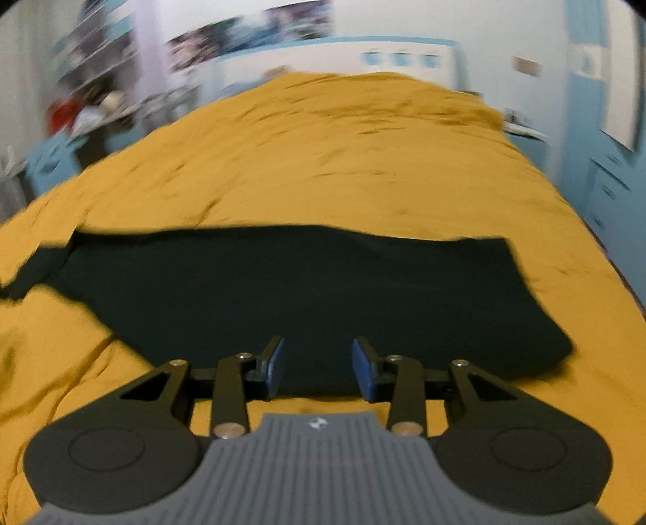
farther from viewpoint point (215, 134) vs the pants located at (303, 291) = point (215, 134)
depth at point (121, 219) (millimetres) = 529
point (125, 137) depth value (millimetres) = 1712
